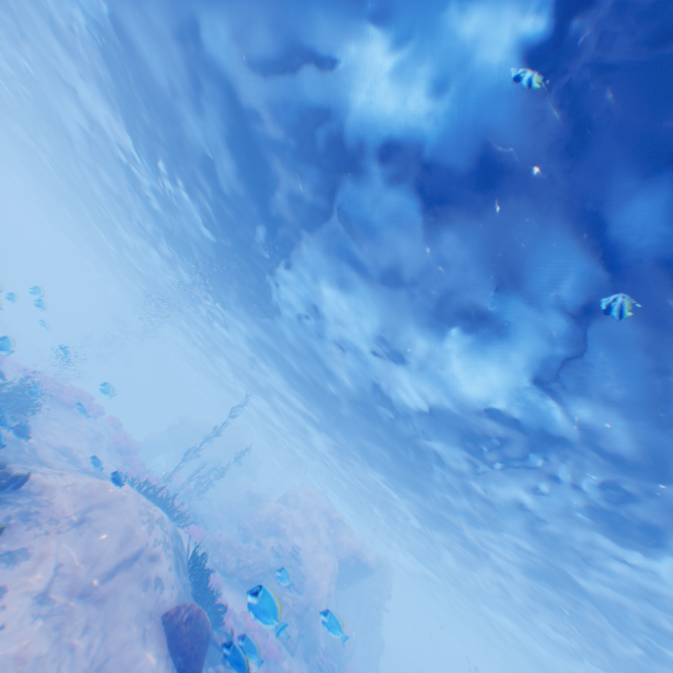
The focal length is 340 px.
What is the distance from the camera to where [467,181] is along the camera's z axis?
755 cm

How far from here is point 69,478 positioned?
10164 mm

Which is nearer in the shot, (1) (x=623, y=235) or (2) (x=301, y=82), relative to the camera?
(1) (x=623, y=235)

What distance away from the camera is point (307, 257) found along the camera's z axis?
1346cm

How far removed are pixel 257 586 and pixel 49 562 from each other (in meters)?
5.03

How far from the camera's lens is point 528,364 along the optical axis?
9.76m

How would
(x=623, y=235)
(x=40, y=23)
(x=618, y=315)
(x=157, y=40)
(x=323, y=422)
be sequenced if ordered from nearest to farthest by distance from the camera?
(x=618, y=315) → (x=623, y=235) → (x=157, y=40) → (x=40, y=23) → (x=323, y=422)

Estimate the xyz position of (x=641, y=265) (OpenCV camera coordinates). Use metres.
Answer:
(5.86, -1.36, 6.45)

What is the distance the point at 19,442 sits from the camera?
1265 centimetres

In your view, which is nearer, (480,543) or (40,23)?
(40,23)

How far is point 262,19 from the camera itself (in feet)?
26.9

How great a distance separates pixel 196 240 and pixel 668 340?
2051cm

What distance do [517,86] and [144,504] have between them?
13957 millimetres

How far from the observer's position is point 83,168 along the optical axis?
24578 millimetres

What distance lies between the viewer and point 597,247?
22.1 feet

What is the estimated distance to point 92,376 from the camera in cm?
7981

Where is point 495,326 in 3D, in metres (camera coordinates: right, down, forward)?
(4.56, -0.29, 9.64)

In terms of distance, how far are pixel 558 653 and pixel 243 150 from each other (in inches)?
1561

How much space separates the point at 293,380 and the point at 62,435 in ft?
43.5

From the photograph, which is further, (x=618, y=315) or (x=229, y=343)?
(x=229, y=343)

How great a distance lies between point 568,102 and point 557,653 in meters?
37.5

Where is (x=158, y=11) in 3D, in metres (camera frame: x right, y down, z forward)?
(-5.40, -9.86, 10.20)

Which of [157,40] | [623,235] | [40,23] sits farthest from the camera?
[40,23]
